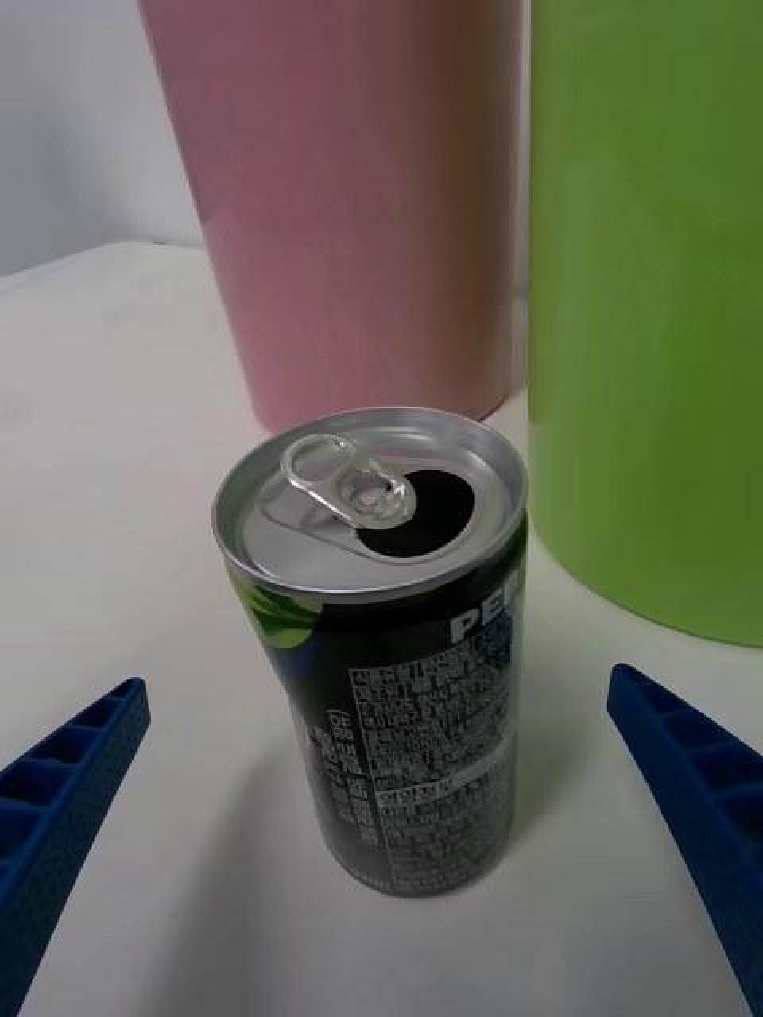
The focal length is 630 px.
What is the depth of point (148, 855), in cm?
16.3
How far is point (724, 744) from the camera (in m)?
0.11
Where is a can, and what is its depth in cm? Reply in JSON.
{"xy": [390, 636], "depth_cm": 8.9}
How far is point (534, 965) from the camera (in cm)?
13.4
